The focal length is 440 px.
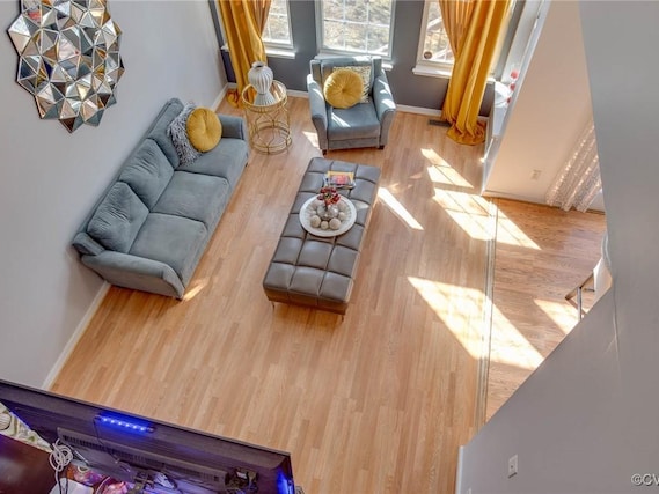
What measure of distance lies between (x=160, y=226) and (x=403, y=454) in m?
2.75

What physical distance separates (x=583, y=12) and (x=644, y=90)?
3.23 ft

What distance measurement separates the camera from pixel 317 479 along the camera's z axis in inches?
119

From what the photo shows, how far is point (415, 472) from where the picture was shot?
3014 mm

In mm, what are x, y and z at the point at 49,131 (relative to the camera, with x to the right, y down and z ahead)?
(-2038, -843, 3230)

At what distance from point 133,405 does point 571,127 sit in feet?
13.8

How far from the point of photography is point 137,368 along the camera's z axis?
3.57 m

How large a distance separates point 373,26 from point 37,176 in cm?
363

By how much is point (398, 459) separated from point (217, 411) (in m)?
1.38

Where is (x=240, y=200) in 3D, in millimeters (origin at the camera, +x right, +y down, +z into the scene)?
(-933, -486, 4634)

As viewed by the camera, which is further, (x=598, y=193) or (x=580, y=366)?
(x=598, y=193)

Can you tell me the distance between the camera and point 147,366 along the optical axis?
11.7 ft

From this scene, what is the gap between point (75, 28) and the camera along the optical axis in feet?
10.8

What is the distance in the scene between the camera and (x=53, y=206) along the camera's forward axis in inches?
131

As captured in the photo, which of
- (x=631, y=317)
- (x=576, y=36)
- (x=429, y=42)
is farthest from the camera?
(x=429, y=42)

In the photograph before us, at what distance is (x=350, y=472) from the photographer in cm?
303

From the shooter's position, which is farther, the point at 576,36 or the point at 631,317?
the point at 576,36

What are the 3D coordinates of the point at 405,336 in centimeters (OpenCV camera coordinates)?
(63, 74, 364)

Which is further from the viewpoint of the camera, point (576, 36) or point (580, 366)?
point (576, 36)

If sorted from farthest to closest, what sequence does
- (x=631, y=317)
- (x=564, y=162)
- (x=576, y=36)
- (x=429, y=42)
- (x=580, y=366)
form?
(x=429, y=42), (x=564, y=162), (x=576, y=36), (x=580, y=366), (x=631, y=317)

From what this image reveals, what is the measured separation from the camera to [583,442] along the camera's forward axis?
4.35 feet

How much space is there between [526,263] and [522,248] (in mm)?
174

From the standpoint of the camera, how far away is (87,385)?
3.50 meters
